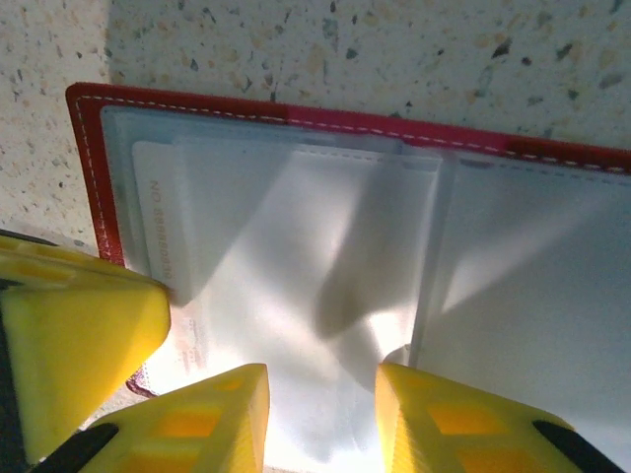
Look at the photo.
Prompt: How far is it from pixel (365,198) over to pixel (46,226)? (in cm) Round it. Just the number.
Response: 12

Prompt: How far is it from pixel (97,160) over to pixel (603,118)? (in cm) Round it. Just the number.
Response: 11

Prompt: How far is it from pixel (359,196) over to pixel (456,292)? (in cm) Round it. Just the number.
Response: 3

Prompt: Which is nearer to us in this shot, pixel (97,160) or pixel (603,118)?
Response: pixel (603,118)

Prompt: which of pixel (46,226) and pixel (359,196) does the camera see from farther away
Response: pixel (46,226)

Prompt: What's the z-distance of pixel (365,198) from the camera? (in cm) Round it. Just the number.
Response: 8

